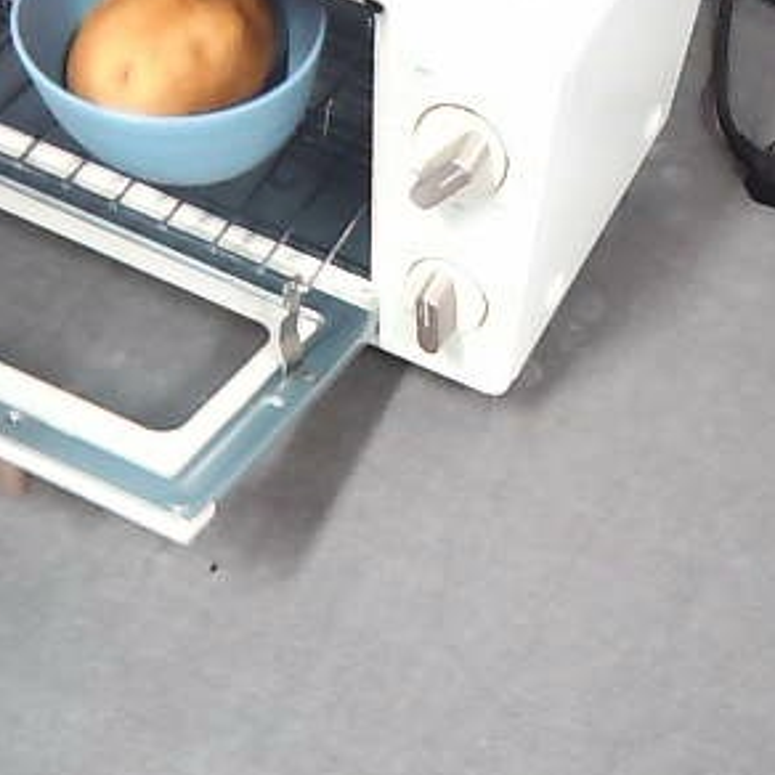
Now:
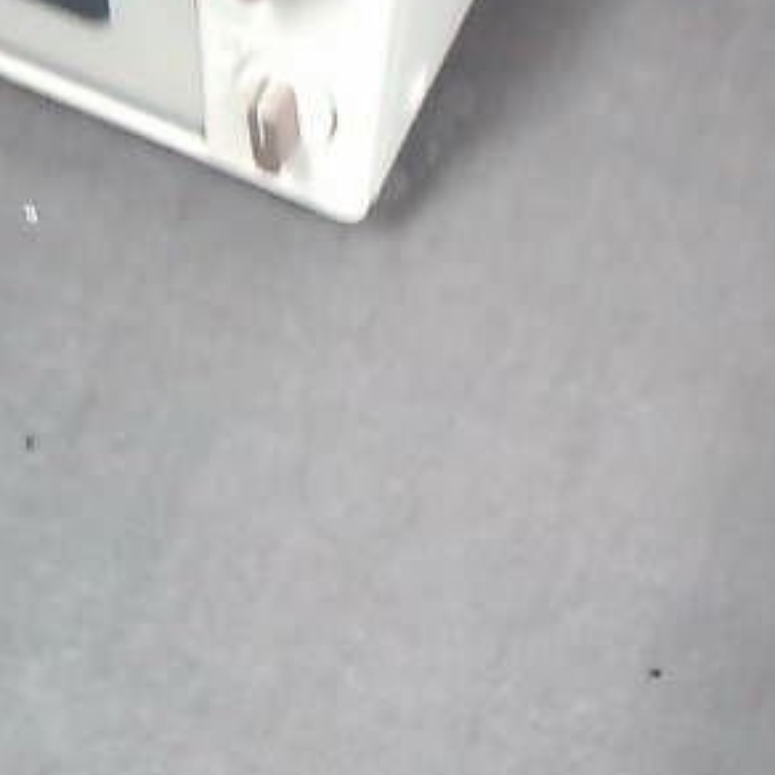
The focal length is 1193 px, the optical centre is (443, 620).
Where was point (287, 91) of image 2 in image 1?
[449, 283]
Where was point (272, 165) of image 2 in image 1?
[431, 347]
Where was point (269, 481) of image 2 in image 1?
[411, 607]
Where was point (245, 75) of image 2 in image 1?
[416, 271]
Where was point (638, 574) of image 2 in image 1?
[739, 705]
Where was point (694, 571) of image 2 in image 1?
out of view
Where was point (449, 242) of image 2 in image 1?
[576, 419]
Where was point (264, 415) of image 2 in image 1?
[410, 552]
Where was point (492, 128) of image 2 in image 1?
[616, 330]
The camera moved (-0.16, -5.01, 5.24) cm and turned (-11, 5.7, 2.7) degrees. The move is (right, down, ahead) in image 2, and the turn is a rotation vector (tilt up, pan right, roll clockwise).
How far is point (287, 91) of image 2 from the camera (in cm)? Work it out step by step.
Match in image 1: (449, 283)
Lens distortion: small
Without the rotation = (449, 283) rotated by (11, -5.7, -2.7) degrees = (302, 18)
Parallax in y = 18 - 91 = -73 px
Pixels from centre = 18 - 620 = -602 px
Depth = (focal length * move down - pixels from centre * move ahead) / parallax = (1193 * (-5.01) - (-602) * 5.24) / (-73) = (-5976.93 - (-3154.48)) / (-73) = -2822.45 / (-73) = 38.7 cm
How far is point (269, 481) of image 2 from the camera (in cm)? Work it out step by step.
Match in image 1: (411, 607)
Lens distortion: small
Without the rotation = (411, 607) rotated by (11, -5.7, -2.7) degrees = (283, 378)
Parallax in y = 378 - 481 = -103 px
Pixels from centre = 378 - 620 = -242 px
Depth = (focal length * move down - pixels from centre * move ahead) / parallax = (1193 * (-5.01) - (-242) * 5.24) / (-103) = (-5976.93 - (-1268.08)) / (-103) = -4708.85 / (-103) = 45.7 cm
